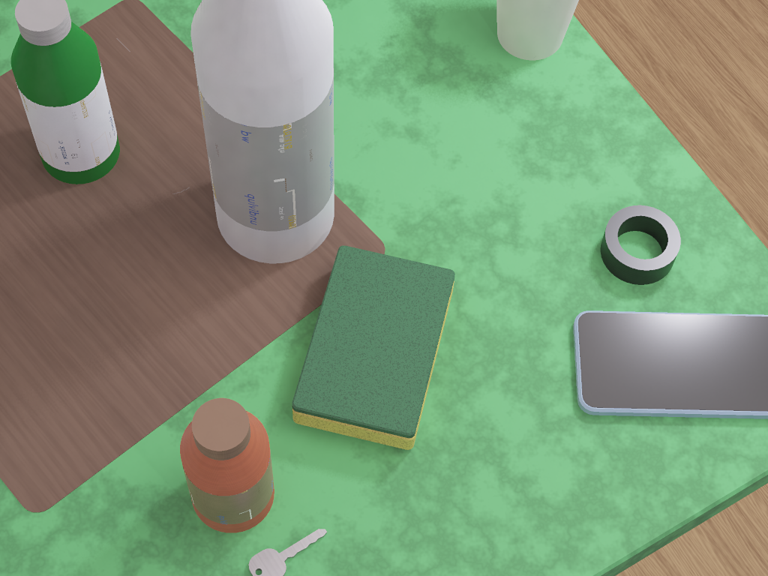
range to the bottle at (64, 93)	855 millimeters.
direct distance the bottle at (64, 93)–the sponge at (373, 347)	238 millimeters.
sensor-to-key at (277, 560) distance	820 millimeters.
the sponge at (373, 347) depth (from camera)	861 millimeters.
